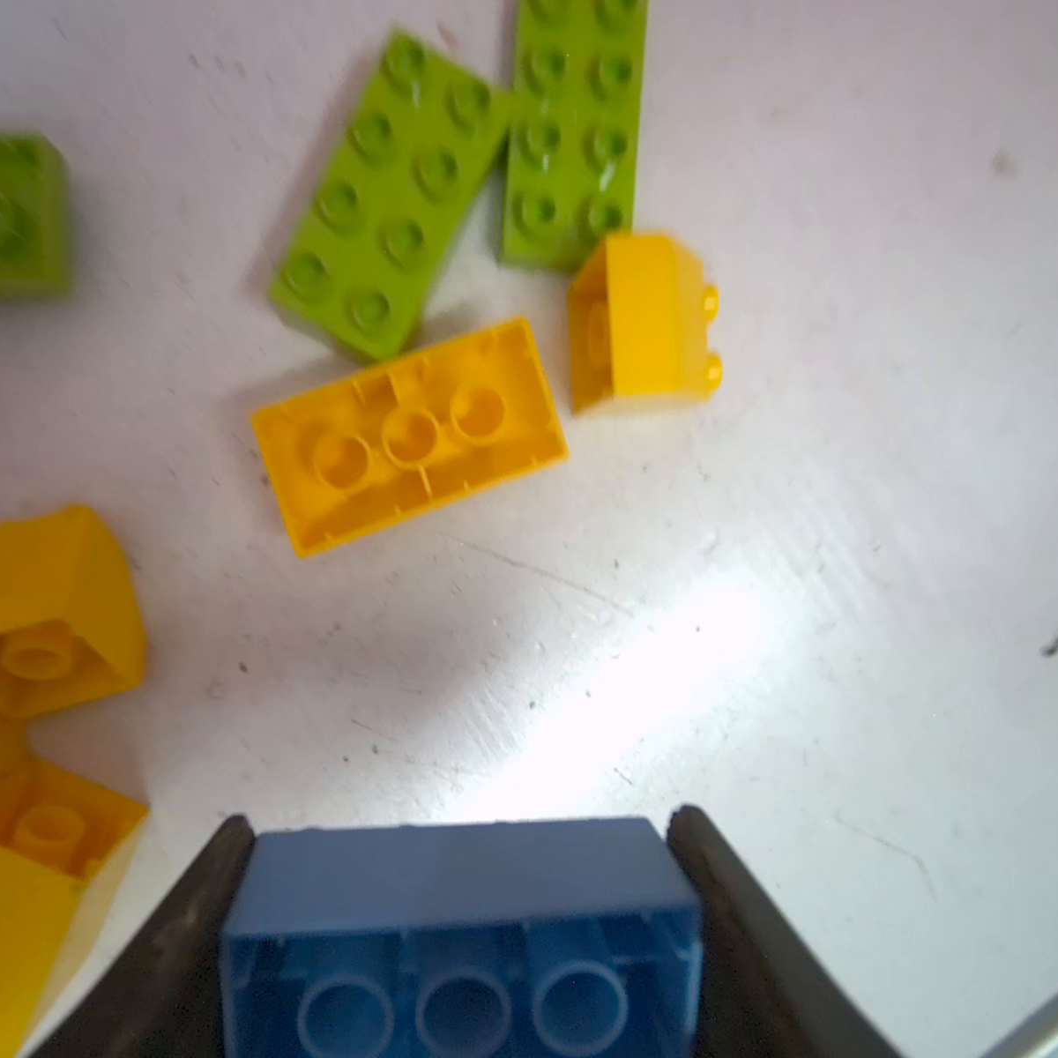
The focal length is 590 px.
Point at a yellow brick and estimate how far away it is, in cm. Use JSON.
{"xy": [33, 637], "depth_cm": 12.6}
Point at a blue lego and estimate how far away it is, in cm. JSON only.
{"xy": [497, 938], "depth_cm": 7.8}
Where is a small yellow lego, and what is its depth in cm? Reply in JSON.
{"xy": [644, 302], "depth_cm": 12.4}
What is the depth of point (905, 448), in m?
0.160
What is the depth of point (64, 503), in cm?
14.7
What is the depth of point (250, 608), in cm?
15.1
